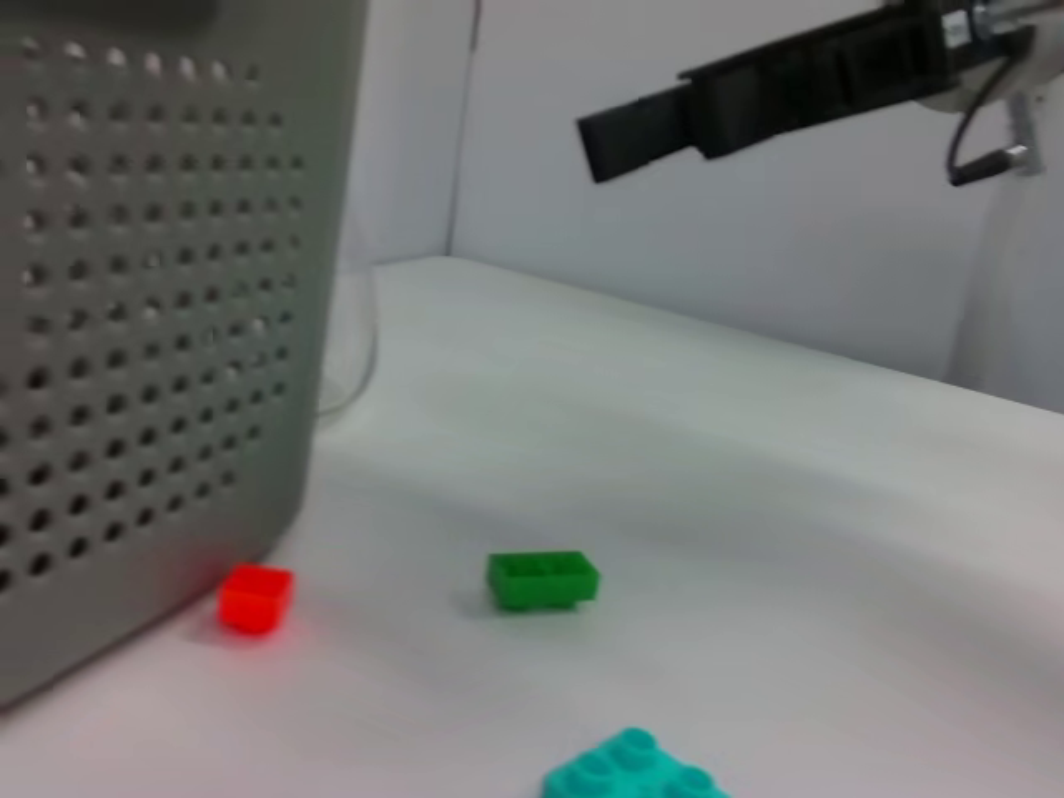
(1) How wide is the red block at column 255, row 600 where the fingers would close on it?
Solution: ~19 mm.
